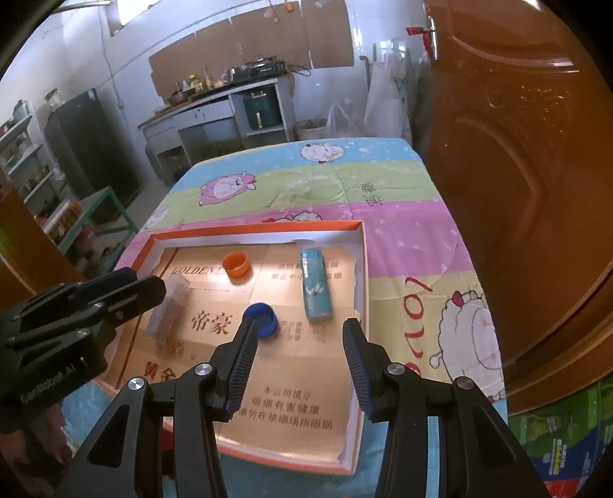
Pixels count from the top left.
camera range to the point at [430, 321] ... 7.5 inches
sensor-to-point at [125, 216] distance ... 50.1 inches
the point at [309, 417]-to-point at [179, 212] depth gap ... 9.2 inches
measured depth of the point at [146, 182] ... 90.2 inches
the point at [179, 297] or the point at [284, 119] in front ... the point at [179, 297]
